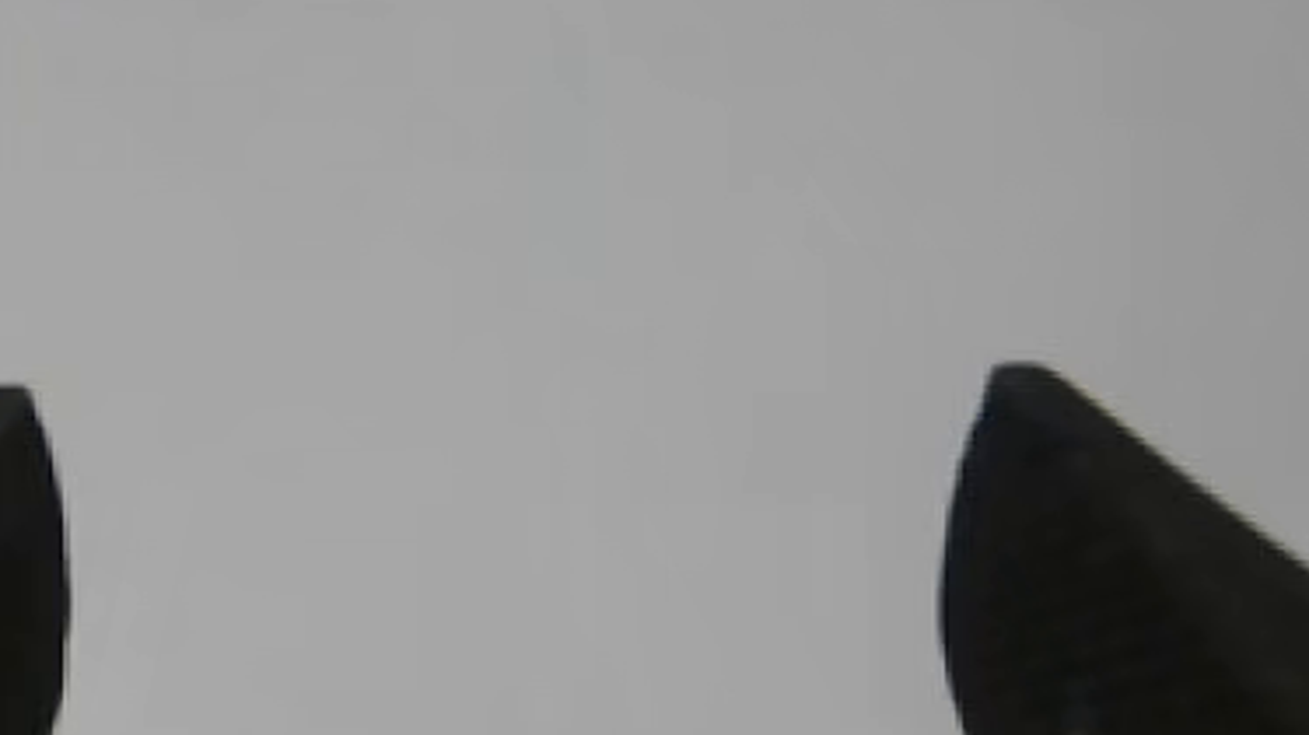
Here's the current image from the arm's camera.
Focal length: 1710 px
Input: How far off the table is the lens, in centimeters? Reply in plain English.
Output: It's 31.0 centimeters up.
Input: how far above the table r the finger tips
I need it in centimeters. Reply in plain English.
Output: The tips are 19.9 centimeters up.
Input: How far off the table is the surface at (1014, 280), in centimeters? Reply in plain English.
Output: It's 0.0 centimeters up.
